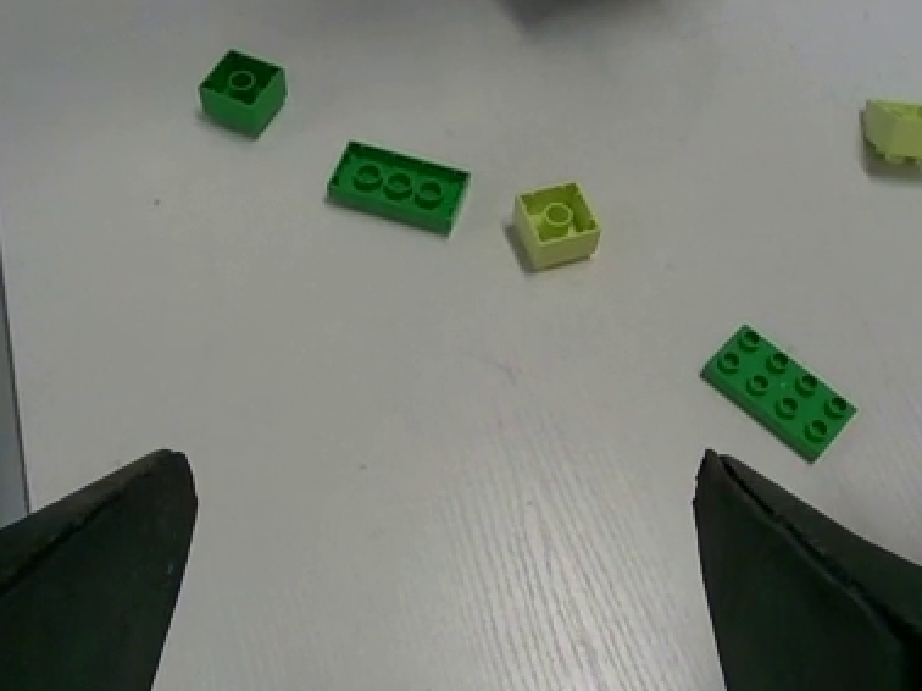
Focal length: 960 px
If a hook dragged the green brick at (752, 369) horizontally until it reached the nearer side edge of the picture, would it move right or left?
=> right
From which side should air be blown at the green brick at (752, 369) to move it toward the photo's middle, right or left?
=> right
